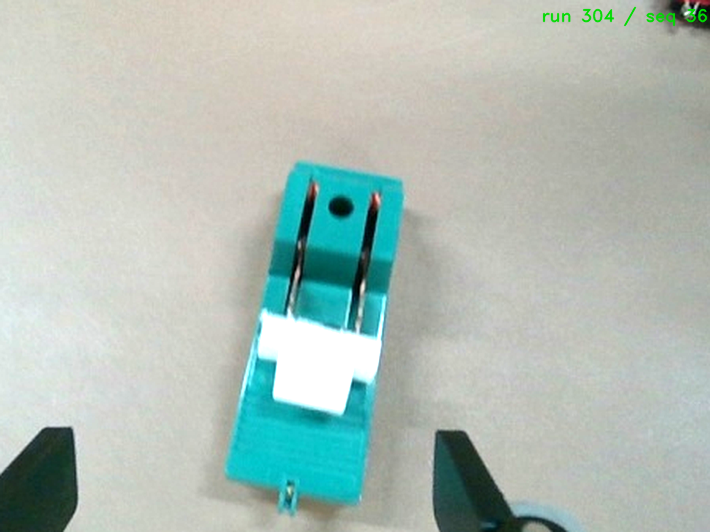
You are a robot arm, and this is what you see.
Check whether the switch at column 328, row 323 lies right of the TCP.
Yes
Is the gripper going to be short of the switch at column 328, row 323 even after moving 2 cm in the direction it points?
Yes
